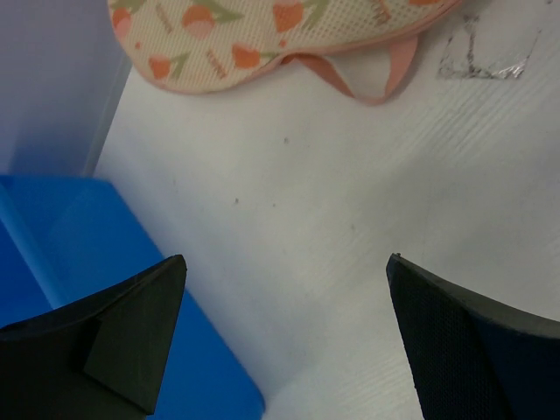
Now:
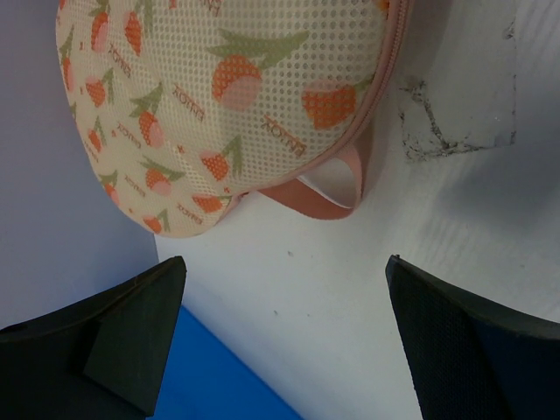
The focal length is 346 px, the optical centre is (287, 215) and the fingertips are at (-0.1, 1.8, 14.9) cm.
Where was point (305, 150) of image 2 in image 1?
[388, 20]
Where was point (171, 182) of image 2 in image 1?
[216, 23]
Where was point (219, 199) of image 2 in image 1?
[259, 56]
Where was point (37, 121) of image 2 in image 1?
out of view
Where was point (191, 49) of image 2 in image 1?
out of view
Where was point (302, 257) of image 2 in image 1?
[298, 147]
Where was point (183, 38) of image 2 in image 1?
out of view
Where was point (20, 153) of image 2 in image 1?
out of view
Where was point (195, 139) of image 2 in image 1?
out of view
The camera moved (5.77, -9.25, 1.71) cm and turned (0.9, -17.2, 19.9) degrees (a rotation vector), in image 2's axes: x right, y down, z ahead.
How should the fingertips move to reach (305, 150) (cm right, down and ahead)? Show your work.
Match in image 1: (388, 20)
Lens distortion: small
Corrected for the turn = (388, 20) rotated by (-0.9, 17.2, -19.9) degrees = (426, -38)
Disparity in y = -38 - 150 = -188 px
Pixels from centre = -38 - 215 = -253 px
Depth = (focal length · move down - pixels from centre · move ahead) / disparity = (346 · (-9.25) - (-253) · 1.71) / (-188) = (-3200.5 - (-432.63)) / (-188) = -2767.87 / (-188) = 14.7 cm
Right of the camera = (x - centre x) · depth / focal length = (305 - 287) · 14.7 / 346 = 0.8 cm
Down from the camera = (y - centre y) · depth / focal length = (150 - 215) · 14.7 / 346 = -2.8 cm
From the fingertips = (right, down, depth) - fingertips = (0.8, -2.8, 14.7) - (-0.1, 1.8, 14.9) = (0.9, -4.6, -0.2) cm
Between the fingers? no
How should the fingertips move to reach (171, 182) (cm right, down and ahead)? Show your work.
Match in image 1: (216, 23)
Lens distortion: small
Corrected for the turn = (216, 23) rotated by (-0.9, 17.2, -19.9) degrees = (262, 54)
Disparity in y = 54 - 182 = -128 px
Pixels from centre = 54 - 215 = -161 px
Depth = (focal length · move down - pixels from centre · move ahead) / disparity = (346 · (-9.25) - (-161) · 1.71) / (-128) = (-3200.5 - (-275.31)) / (-128) = -2925.19 / (-128) = 22.9 cm
Right of the camera = (x - centre x) · depth / focal length = (171 - 287) · 22.9 / 346 = -7.7 cm
Down from the camera = (y - centre y) · depth / focal length = (182 - 215) · 22.9 / 346 = -2.2 cm
From the fingertips = (right, down, depth) - fingertips = (-7.7, -2.2, 22.9) - (-0.1, 1.8, 14.9) = (-7.6, -4.0, 8.0) cm
Between the fingers? no
